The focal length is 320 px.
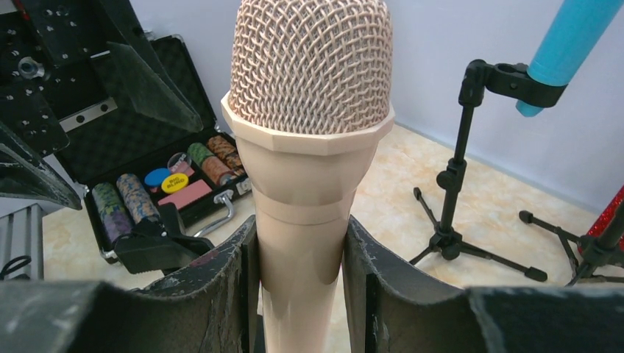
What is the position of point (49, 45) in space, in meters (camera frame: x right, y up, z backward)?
(-0.171, 0.087, -0.204)

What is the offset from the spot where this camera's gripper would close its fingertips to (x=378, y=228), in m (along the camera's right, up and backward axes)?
(0.106, -0.056, -0.342)

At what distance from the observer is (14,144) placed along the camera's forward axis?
0.166 metres

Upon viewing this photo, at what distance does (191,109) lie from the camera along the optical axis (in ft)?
0.770

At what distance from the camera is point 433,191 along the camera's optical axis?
0.538m

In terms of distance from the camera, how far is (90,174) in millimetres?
608

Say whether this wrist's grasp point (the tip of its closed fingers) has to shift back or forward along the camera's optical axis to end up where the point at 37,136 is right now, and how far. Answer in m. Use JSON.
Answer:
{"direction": "forward", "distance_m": 0.063}

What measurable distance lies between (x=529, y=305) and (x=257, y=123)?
66 millimetres

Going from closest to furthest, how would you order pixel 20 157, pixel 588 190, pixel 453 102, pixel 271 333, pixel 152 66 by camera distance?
1. pixel 271 333
2. pixel 20 157
3. pixel 152 66
4. pixel 588 190
5. pixel 453 102

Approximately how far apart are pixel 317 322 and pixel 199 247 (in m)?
0.108

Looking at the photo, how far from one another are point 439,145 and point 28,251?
76.9 cm

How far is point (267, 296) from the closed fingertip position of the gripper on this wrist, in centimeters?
3.7

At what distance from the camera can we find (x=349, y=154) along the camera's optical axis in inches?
3.25

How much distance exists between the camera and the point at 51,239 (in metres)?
0.559

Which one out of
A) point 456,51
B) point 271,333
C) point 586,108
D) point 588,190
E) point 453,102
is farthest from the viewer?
point 453,102

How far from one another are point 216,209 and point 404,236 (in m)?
0.316

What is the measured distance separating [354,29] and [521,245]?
1.559 ft

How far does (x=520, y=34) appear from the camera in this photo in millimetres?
467

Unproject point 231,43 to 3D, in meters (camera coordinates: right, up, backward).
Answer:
(-0.185, 0.308, -0.724)

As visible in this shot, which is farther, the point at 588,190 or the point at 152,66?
the point at 588,190

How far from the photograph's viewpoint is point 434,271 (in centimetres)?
42.2

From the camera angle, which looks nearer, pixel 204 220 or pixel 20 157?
pixel 20 157

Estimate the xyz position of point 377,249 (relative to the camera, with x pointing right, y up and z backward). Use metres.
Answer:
(0.021, -0.023, -0.102)

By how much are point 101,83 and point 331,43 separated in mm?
250

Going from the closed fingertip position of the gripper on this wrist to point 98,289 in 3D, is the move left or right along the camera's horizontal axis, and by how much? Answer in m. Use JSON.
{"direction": "left", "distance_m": 0.021}

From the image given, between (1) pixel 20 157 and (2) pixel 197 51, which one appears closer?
(1) pixel 20 157

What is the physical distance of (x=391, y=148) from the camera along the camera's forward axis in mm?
651
